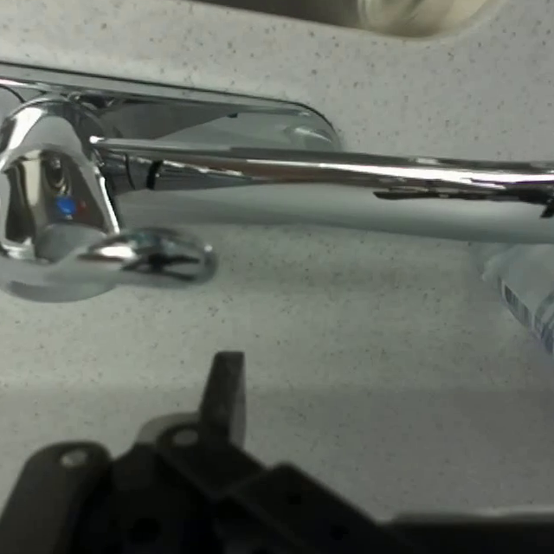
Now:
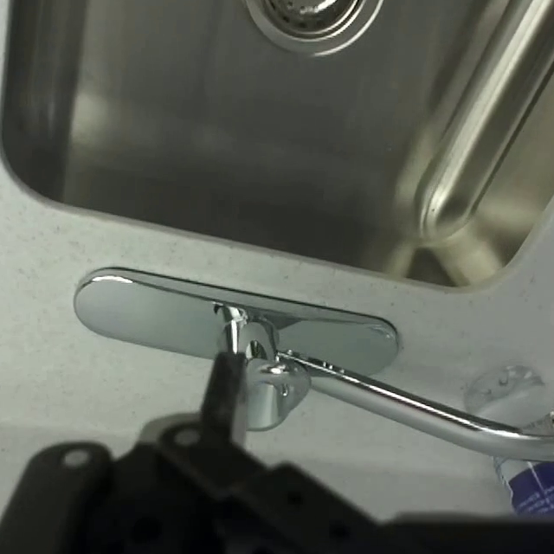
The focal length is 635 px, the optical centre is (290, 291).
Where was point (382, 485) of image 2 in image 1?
[367, 411]
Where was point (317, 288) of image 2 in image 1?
[169, 48]
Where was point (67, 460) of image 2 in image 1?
on the gripper
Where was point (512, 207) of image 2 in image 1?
out of view
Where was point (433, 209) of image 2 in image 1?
out of view
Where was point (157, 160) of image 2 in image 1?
out of view
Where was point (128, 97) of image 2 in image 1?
out of view
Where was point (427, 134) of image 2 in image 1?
out of view
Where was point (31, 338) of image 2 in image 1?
out of view
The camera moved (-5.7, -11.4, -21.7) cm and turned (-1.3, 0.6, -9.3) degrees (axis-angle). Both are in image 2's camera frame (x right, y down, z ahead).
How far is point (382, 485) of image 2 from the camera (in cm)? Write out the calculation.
In image 1: (367, 411)
Lens distortion: small
Without the rotation = (367, 411) rotated by (1.3, -0.6, 9.3) degrees = (341, 406)
Shift in y = 406 - 485 = -79 px
Pixels from centre = 406 - 291 = 115 px
Depth = (focal length * move down - pixels from centre * move ahead) / shift = (635 * (-11.4) - 115 * (-21.7)) / (-79) = (-7239 - (-2495.5)) / (-79) = -4743.5 / (-79) = 60.0 cm
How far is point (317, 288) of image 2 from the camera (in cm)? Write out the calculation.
In image 1: (169, 48)
Lens distortion: small
Without the rotation = (169, 48) rotated by (1.3, -0.6, 9.3) degrees = (203, 14)
Shift in y = 14 - 288 = -274 px
Pixels from centre = 14 - 291 = -277 px
Depth = (focal length * move down - pixels from centre * move ahead) / shift = (635 * (-11.4) - (-277) * (-21.7)) / (-274) = (-7239 - 6010.9) / (-274) = -13249.9 / (-274) = 48.4 cm
